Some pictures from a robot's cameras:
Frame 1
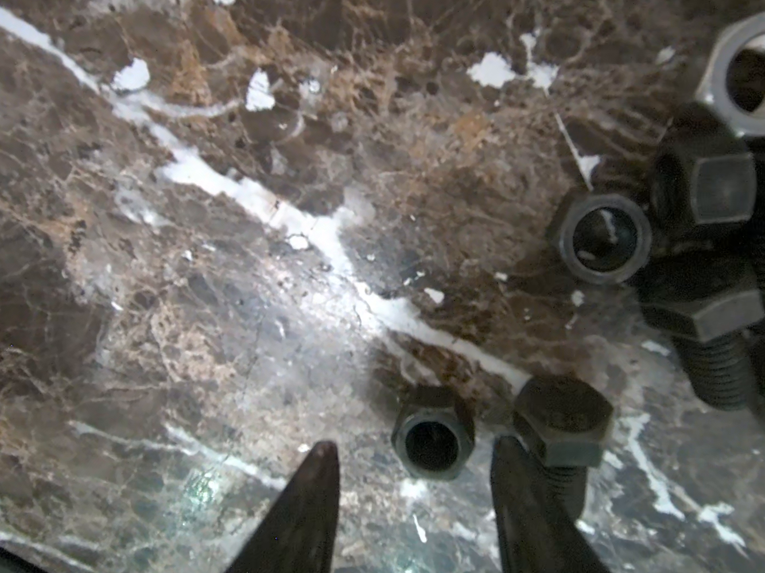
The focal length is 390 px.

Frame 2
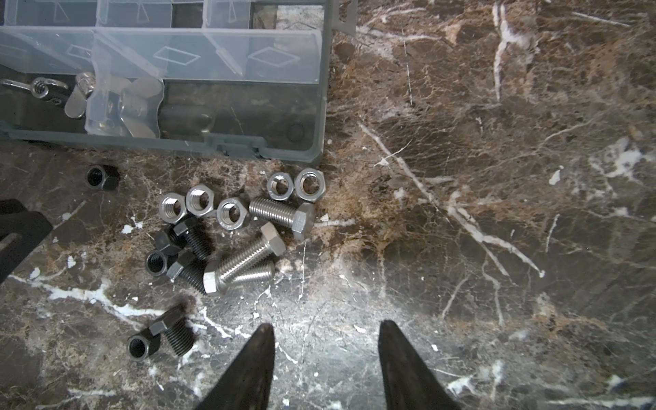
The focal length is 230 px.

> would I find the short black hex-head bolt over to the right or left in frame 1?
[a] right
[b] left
[a]
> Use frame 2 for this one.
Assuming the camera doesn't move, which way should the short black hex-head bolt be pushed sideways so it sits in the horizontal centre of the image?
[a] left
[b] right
[b]
